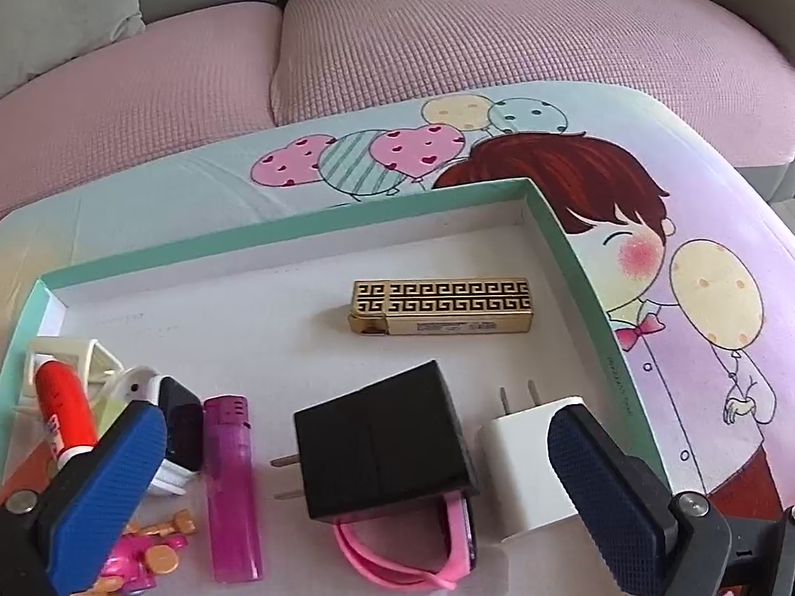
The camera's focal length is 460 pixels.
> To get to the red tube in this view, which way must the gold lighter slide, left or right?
Left.
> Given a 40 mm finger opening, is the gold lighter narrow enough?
Yep.
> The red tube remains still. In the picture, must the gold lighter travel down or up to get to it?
Down.
